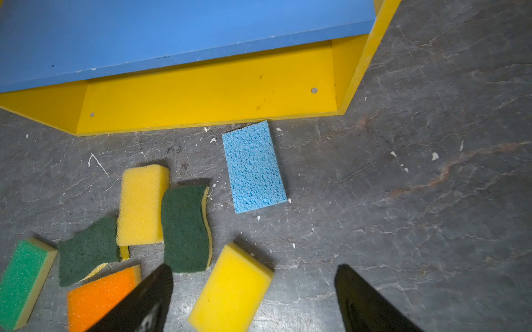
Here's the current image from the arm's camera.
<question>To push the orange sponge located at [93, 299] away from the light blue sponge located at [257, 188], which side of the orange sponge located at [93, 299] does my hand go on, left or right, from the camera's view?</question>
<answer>right</answer>
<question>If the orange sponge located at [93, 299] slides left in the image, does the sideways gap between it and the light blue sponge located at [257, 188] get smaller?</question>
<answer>no</answer>
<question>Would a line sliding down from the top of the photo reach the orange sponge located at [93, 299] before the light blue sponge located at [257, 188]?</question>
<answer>no</answer>
